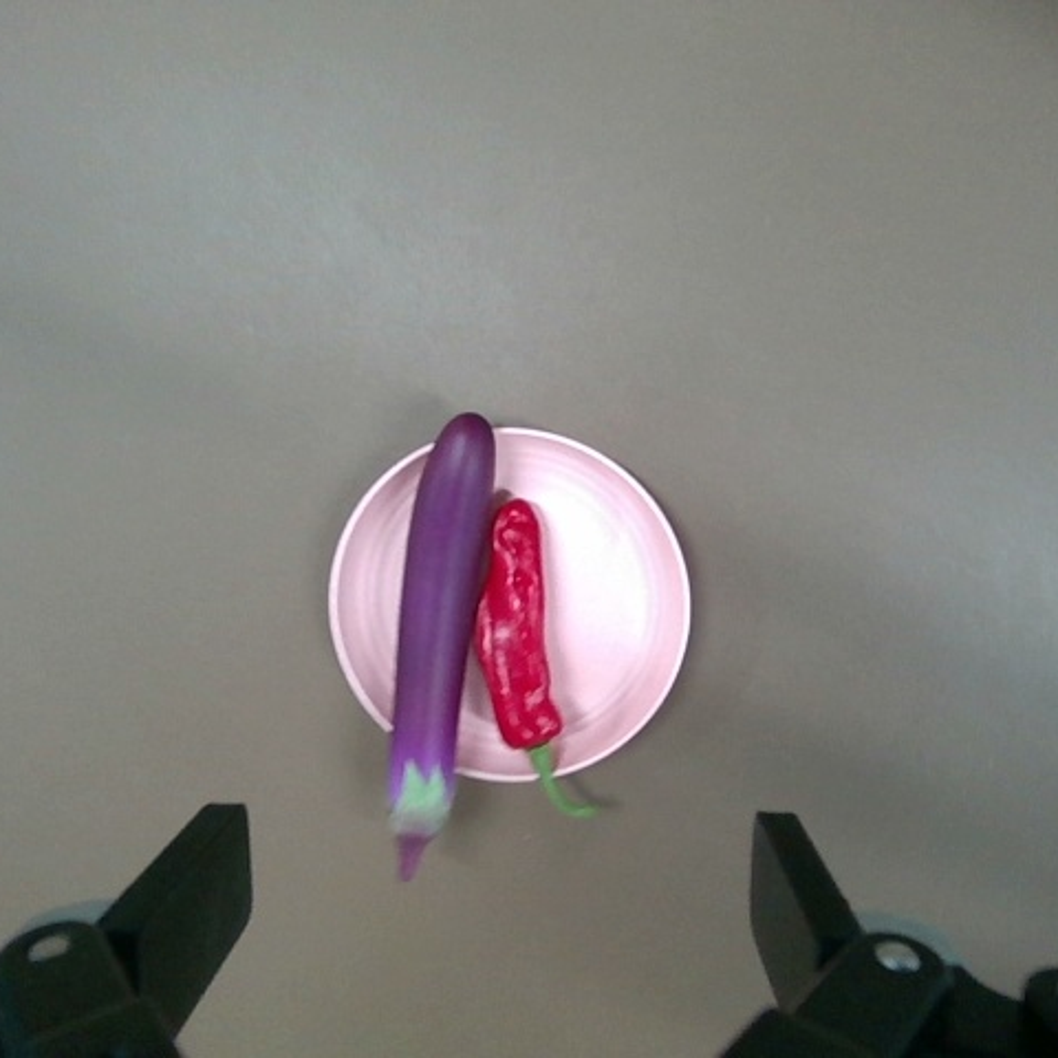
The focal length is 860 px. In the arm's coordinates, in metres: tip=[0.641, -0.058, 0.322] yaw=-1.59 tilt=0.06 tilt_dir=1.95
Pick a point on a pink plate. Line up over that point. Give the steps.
Pink plate: at (629, 598)
Where the gripper would land: (570, 584)
Gap right in the image ≈ 0.032 m
Gap up in the image ≈ -0.008 m
Image right, in the arm's axes = (cos(yaw), sin(yaw)) = (cos(-1.59), sin(-1.59)) = (-0.019, -1.000)
Image up, in the arm's axes = (-sin(yaw), cos(yaw)) = (1.000, -0.019)
Move = gap right * image right + gap up * image up = 0.032 * (-0.019, -1.000) + (-0.008) * (1.000, -0.019) = (-0.009, -0.032) m
Goal = tip + move = (0.641, -0.058) + (-0.009, -0.032) = (0.632, -0.090) m
Distance to move = sqrt((-0.009)^2 + (-0.032)^2) = 0.033 m
Lined up to begin with (within 0.02 m)? 0.033 >= 0.02, so no
